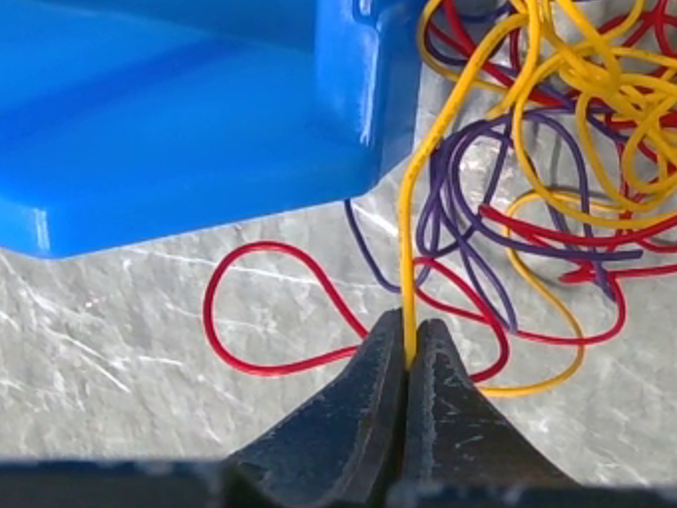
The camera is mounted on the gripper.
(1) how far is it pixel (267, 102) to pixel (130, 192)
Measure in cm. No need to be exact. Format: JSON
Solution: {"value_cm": 5}
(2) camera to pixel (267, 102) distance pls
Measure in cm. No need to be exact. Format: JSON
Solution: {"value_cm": 19}
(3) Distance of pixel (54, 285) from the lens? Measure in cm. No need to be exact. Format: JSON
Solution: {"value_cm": 32}
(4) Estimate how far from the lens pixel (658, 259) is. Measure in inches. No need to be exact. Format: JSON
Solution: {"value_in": 8}
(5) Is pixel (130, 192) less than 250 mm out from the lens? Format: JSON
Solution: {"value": true}
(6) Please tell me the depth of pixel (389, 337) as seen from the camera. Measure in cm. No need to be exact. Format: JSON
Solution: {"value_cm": 13}
